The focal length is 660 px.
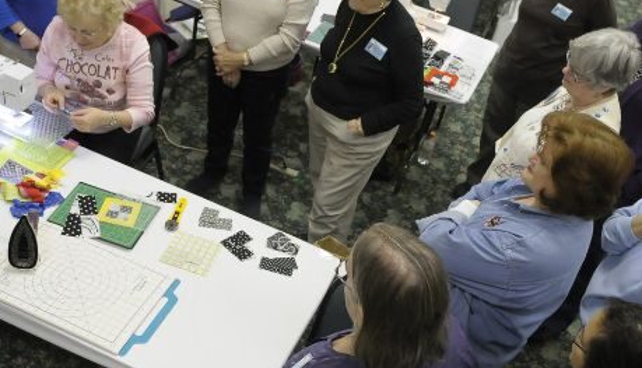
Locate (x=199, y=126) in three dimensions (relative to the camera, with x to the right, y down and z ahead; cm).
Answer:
(-73, -34, 398)

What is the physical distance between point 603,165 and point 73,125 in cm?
182

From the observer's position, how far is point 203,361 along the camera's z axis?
183 centimetres

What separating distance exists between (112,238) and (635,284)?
162 centimetres

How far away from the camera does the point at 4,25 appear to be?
2.89 meters

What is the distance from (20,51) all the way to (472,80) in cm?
220

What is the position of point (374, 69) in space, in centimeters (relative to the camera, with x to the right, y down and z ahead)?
(20, -44, 252)

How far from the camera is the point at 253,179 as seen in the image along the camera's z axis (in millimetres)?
3326

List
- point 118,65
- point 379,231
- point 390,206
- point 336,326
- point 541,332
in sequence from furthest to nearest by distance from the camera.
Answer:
point 390,206
point 541,332
point 118,65
point 336,326
point 379,231

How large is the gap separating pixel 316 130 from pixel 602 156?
1428mm

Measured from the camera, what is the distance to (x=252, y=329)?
1940 millimetres

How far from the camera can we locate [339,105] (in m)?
2.70

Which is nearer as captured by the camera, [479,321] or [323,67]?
[479,321]

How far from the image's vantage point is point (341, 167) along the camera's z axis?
2851 mm

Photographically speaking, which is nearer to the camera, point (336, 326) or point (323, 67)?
point (336, 326)

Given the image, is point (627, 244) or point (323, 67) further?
point (323, 67)

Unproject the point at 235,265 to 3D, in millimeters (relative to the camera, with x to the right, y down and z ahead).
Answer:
(-273, 259, 2125)

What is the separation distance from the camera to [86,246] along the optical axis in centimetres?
207

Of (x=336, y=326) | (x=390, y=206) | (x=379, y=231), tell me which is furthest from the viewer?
(x=390, y=206)

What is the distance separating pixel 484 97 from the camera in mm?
4911

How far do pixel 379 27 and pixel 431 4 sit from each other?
1.61m

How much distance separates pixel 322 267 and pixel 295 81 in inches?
96.6

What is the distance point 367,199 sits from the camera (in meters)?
3.79
